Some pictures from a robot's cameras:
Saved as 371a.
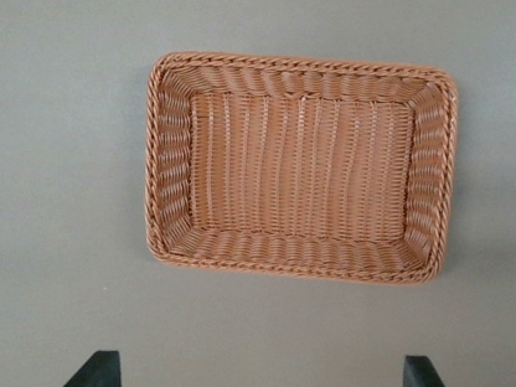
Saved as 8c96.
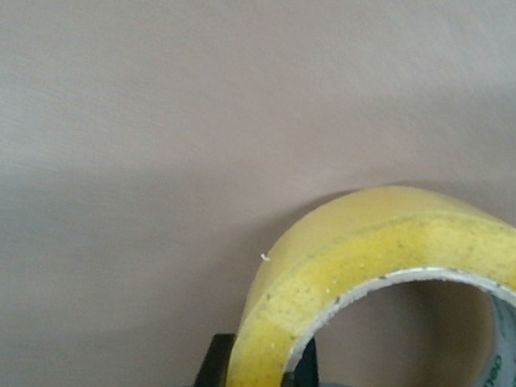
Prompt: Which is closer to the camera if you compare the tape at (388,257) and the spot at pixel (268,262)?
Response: Closer: the tape at (388,257)

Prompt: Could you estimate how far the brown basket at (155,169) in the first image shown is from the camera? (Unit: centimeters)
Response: The depth is 56.7 centimetres.

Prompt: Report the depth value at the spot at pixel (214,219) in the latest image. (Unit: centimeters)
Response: Somewhere near 18.7 centimetres.

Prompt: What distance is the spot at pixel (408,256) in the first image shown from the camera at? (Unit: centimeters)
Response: Somewhere near 56.6 centimetres.

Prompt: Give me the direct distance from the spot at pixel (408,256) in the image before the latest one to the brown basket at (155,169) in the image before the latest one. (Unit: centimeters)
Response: Just about 31.6 centimetres.

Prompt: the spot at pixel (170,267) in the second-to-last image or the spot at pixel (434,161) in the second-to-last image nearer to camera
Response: Should be the spot at pixel (434,161) in the second-to-last image.

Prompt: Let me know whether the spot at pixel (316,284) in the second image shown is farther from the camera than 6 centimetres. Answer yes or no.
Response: Yes.

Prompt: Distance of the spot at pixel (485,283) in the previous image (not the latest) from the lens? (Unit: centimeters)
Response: Close to 58.9 centimetres.

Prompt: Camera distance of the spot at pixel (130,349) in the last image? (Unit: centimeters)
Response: Estimated at 19.5 centimetres.

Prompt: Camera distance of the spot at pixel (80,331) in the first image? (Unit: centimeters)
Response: Close to 66.5 centimetres.

